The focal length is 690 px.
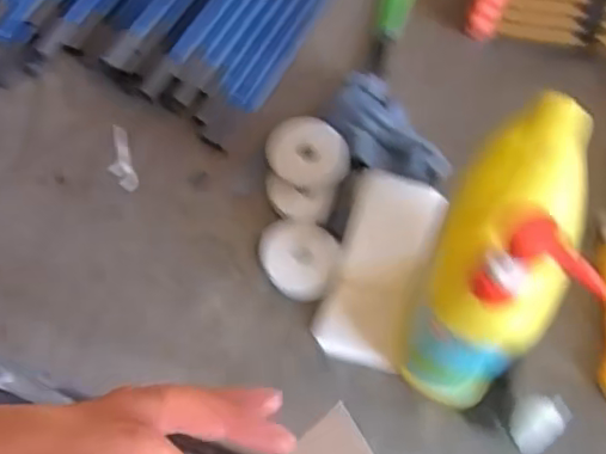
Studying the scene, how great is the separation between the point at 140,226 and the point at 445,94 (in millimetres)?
328

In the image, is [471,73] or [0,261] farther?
[471,73]

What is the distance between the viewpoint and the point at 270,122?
657 millimetres

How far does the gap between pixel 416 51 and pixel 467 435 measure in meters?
0.380

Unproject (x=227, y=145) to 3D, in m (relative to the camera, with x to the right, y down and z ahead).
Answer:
(-0.070, -0.076, 0.649)

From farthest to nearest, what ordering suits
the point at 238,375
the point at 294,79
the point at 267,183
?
the point at 294,79 > the point at 267,183 > the point at 238,375

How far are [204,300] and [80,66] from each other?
273 mm

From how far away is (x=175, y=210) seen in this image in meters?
0.617

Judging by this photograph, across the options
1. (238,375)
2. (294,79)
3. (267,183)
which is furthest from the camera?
(294,79)

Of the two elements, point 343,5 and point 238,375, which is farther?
point 343,5

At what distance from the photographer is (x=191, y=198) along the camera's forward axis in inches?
24.62

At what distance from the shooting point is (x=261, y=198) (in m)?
0.628

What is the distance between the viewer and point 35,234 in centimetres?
60.1

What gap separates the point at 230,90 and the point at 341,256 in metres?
0.215

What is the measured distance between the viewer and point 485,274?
0.375 meters

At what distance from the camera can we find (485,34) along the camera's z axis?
0.696 meters

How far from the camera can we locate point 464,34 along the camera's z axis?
2.340 feet

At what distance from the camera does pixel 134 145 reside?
646 millimetres

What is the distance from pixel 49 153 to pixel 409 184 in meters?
0.329

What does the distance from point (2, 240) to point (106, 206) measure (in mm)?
92

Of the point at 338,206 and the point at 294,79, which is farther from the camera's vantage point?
the point at 294,79

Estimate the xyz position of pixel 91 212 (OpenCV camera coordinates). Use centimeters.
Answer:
(-18.7, -1.3, 61.2)

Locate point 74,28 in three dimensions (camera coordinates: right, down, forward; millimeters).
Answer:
(-224, -194, 687)
